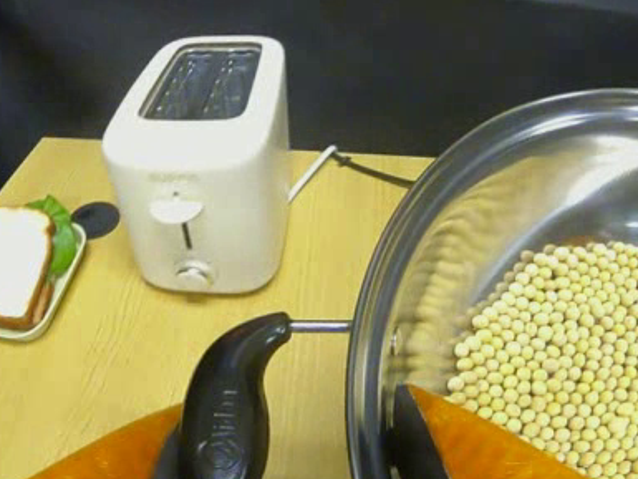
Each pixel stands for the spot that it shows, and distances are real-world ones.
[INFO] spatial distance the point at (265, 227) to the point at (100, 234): 181 mm
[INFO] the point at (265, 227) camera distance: 394 mm
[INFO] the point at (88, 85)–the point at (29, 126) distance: 122 mm
